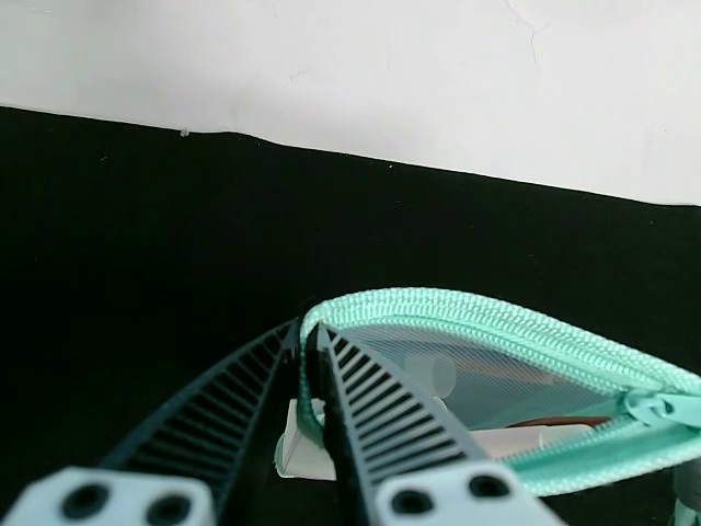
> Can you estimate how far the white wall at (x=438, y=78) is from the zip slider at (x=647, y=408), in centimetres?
19.2 cm
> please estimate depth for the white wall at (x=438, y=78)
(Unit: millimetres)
272 mm
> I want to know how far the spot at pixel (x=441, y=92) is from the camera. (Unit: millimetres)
272 mm
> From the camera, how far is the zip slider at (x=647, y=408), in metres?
0.156 m
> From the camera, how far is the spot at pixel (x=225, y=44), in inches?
9.9 in
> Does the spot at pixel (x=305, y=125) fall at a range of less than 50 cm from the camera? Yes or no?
yes
